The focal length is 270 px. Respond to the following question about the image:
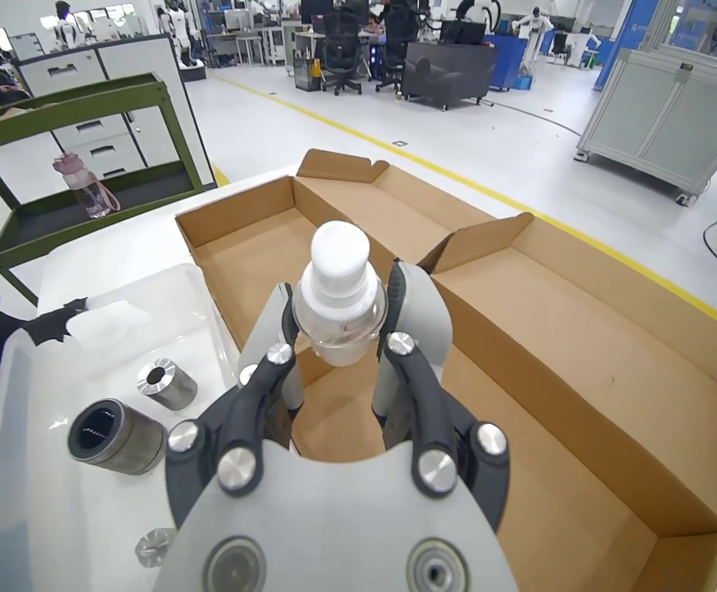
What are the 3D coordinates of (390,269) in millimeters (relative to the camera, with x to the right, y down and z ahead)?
(48, -19, 357)

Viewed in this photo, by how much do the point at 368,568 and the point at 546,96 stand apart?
201.22 inches

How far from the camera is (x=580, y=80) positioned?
429.4 cm

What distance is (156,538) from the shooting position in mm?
175

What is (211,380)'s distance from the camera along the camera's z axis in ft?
0.999

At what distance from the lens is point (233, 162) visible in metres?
2.099

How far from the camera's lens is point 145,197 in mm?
949

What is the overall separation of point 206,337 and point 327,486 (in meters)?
0.343

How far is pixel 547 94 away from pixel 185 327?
16.974ft

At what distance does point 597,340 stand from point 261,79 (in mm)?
5602

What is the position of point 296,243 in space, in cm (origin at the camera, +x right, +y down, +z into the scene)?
(-9.9, -6.9, 45.8)

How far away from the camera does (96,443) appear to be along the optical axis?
0.219 meters

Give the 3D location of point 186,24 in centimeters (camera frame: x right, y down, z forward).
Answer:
(-274.5, -426.2, 403.4)

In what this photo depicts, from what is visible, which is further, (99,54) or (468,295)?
(99,54)

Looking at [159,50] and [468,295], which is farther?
[159,50]

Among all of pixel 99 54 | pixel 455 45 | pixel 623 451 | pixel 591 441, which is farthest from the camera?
pixel 455 45

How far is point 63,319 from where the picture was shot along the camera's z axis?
0.253 m

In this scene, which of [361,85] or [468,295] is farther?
[361,85]

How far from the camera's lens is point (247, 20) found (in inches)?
172.67

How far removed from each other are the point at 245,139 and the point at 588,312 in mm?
2841

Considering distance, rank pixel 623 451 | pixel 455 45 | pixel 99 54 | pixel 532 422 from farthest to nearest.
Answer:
pixel 455 45
pixel 99 54
pixel 532 422
pixel 623 451

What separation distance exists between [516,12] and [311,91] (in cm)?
399.0

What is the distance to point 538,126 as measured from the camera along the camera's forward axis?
2.612m
